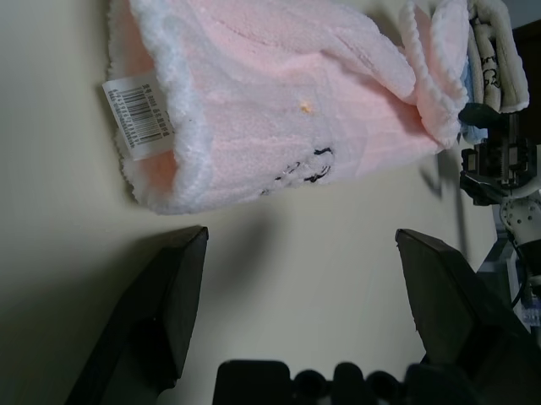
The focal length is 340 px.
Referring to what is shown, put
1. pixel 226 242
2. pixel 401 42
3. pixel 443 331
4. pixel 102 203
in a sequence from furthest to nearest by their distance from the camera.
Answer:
pixel 401 42
pixel 226 242
pixel 102 203
pixel 443 331

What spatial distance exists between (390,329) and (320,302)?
0.356ft

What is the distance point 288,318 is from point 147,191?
10.6 cm

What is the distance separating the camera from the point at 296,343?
7.00 inches

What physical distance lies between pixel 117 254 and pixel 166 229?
20 millimetres

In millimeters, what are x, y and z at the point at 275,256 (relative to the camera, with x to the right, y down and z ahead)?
(3, 26, 172)

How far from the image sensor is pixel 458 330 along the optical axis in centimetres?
7.9

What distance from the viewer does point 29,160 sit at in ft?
0.310

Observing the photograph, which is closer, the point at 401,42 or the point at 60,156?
the point at 60,156

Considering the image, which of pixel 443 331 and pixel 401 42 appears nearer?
pixel 443 331

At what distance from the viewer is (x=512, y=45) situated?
439mm

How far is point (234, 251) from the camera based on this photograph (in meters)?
0.151

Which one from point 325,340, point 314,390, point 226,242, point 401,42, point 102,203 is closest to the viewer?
point 314,390

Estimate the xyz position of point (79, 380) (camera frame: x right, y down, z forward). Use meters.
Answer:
(-0.034, 0.032, 0.060)

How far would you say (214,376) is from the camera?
13.7 cm

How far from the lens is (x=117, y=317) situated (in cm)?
7.3

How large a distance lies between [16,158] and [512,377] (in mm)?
132

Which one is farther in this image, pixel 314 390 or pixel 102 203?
pixel 102 203

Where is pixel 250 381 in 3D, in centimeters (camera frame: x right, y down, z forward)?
(-0.3, 3.2, 6.1)

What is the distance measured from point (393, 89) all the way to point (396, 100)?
2.0cm

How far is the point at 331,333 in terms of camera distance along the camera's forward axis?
205mm

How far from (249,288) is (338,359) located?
0.306 feet

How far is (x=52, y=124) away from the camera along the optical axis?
0.100 metres
